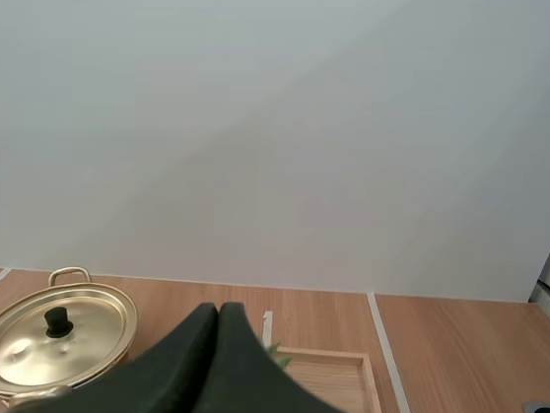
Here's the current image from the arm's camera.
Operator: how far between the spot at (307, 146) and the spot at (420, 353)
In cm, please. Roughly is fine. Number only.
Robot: 32
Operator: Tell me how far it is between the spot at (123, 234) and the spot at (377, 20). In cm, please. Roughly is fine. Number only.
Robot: 47
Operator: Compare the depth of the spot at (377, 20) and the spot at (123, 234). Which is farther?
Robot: spot at (123, 234)
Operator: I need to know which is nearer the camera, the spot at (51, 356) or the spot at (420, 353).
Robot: spot at (51, 356)
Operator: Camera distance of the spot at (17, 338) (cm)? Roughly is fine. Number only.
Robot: 41
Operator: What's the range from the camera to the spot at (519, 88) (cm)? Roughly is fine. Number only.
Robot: 48
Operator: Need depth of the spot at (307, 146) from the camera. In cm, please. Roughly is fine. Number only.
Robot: 52
